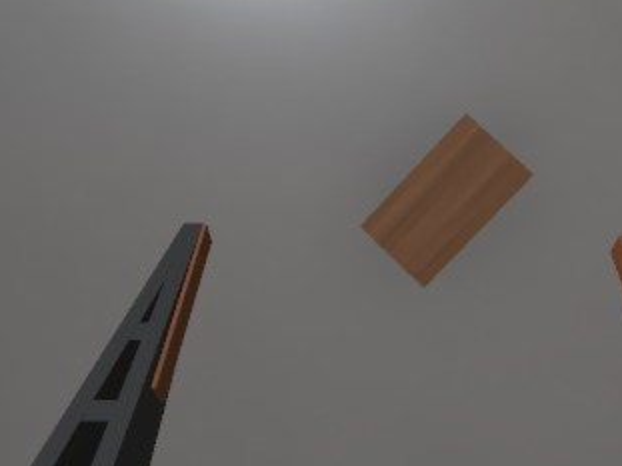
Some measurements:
[INFO] the block at pixel (447, 201) distance to camera: 6 in.
[INFO] distance from camera to point (69, 271): 9 in.
[INFO] lens-to-point (137, 235) distance: 8 in.
